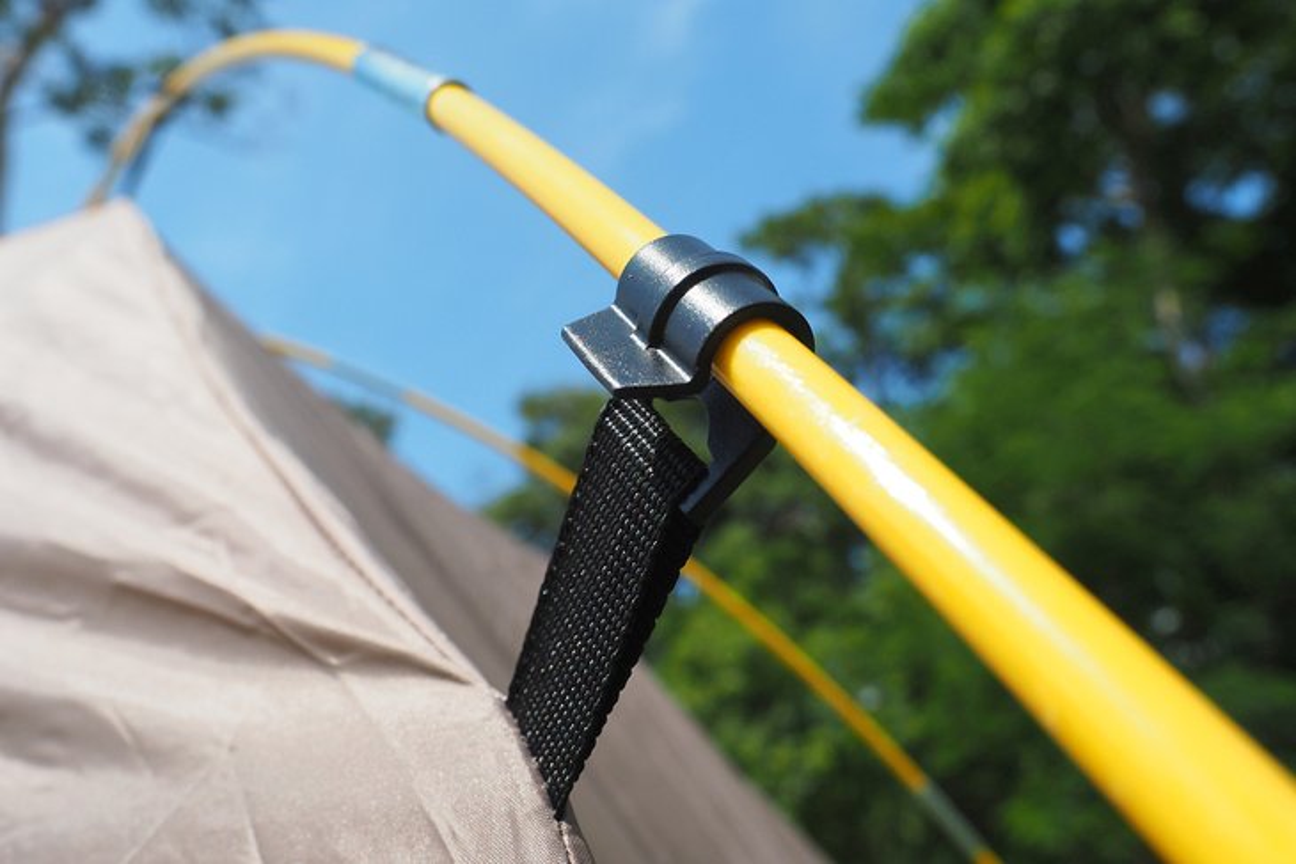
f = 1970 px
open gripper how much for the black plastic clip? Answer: 0.026 m
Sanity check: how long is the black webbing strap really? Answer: 0.053 m
